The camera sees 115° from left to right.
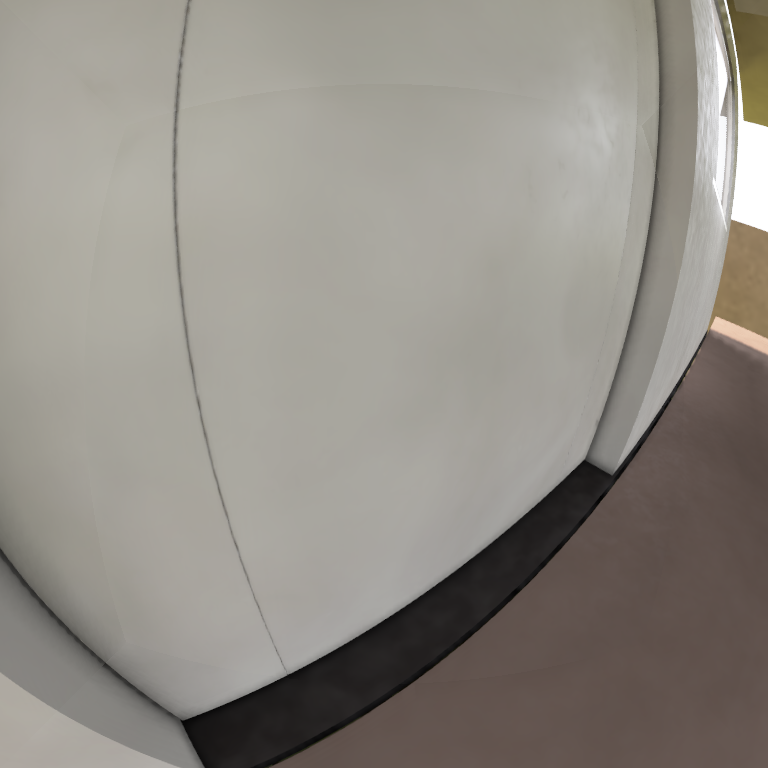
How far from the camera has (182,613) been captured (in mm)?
271

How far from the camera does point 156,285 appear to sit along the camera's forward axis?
0.581ft

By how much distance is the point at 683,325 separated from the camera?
94.6cm

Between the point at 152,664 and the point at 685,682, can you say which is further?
the point at 685,682

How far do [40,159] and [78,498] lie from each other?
0.199 metres

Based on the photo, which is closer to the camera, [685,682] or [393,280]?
[393,280]

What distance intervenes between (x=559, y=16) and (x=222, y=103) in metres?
0.417

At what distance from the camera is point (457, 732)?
368mm

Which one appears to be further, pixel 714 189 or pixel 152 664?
pixel 714 189

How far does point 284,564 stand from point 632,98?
85.8 cm

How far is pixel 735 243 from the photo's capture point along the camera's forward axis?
3.531m

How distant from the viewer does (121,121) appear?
12.6 cm

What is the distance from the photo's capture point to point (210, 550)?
0.268 metres

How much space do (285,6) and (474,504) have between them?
1.988ft

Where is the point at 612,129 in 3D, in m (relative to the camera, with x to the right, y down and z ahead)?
(0.347, -0.386, 0.415)

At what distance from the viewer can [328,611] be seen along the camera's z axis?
1.373 ft

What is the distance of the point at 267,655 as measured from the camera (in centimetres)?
38.0

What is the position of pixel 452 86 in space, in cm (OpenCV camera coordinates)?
(5.4, -23.6, 23.5)

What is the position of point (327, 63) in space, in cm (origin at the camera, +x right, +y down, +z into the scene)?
(-3.5, -19.8, 17.6)

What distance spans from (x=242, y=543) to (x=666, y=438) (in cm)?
132.5

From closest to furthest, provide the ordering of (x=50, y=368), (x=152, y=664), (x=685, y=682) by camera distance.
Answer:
(x=50, y=368) → (x=152, y=664) → (x=685, y=682)

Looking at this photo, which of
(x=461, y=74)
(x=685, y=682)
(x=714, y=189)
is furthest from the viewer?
(x=714, y=189)

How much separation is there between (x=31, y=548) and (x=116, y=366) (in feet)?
0.503
